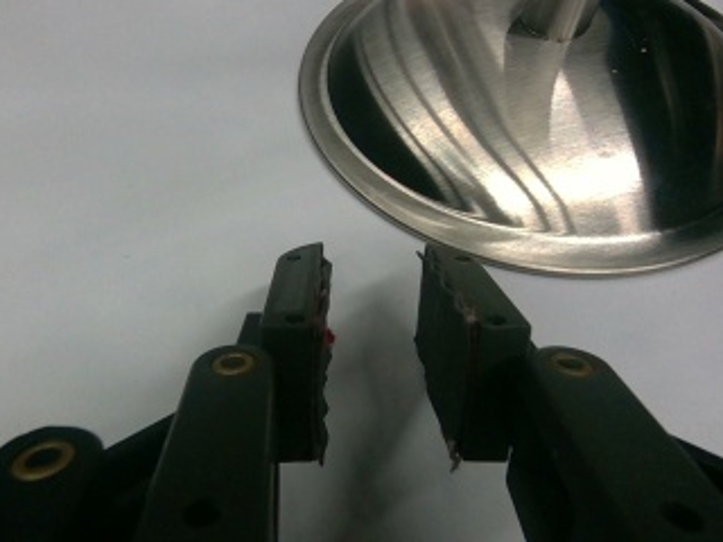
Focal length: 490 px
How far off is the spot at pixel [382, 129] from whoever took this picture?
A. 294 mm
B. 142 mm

B

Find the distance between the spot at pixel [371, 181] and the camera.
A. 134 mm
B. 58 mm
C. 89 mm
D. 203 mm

A

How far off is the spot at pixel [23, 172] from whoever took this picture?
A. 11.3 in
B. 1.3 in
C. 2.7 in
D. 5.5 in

D

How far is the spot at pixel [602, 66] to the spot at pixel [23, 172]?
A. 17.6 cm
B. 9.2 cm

A

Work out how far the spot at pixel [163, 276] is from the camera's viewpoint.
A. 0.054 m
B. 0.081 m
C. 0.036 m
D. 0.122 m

D

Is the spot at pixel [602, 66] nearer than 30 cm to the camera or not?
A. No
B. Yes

B

